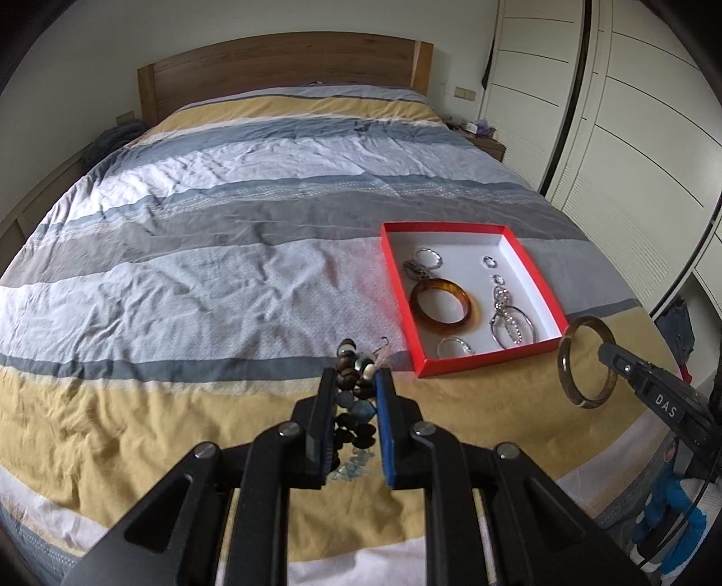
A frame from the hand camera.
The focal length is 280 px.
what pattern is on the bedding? wide stripes
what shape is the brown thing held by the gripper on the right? a ring
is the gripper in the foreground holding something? yes
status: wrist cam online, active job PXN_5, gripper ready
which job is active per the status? PXN_5
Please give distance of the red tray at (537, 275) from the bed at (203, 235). about 49.6 cm
